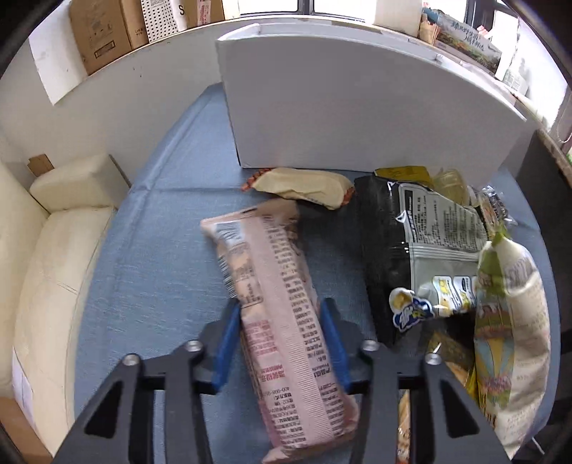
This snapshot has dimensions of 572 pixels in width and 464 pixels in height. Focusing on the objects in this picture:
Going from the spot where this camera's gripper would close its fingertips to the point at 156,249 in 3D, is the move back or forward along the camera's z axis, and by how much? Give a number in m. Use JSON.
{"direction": "forward", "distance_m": 0.025}

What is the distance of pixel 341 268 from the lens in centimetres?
14.6

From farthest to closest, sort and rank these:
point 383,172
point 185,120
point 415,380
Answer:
point 185,120, point 383,172, point 415,380

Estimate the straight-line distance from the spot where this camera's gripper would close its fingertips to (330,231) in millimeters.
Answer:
65

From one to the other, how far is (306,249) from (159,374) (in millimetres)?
119

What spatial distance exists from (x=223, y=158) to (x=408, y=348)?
0.23m

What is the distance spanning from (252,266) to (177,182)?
13.2cm

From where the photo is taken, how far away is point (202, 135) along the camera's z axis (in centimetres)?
22.5

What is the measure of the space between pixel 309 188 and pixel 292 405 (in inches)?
5.20

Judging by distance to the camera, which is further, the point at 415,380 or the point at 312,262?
the point at 312,262

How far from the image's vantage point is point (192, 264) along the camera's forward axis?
14.9cm

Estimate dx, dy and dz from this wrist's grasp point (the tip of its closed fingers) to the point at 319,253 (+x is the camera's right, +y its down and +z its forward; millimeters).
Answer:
(26, -31, 20)

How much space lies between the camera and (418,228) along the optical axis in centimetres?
11.1

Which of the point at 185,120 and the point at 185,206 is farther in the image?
the point at 185,120

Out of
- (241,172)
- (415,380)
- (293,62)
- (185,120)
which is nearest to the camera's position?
(415,380)

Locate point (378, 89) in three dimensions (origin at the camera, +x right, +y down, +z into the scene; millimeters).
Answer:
(67, -110, 112)

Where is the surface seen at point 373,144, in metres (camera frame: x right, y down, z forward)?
(0.076, -0.086, 0.157)

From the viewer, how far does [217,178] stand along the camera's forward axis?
0.615 feet

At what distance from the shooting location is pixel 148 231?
16.3cm

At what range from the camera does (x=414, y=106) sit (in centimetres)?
11.7

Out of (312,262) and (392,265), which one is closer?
(392,265)

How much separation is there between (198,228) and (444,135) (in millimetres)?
223

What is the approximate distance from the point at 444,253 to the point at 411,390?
83 mm

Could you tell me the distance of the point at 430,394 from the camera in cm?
4.7

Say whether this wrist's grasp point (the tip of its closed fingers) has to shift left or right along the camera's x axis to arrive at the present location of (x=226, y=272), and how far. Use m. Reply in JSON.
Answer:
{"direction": "left", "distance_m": 0.033}

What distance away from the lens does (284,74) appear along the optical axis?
111 mm

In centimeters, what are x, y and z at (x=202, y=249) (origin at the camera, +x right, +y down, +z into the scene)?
(-5.8, 0.1, 15.5)
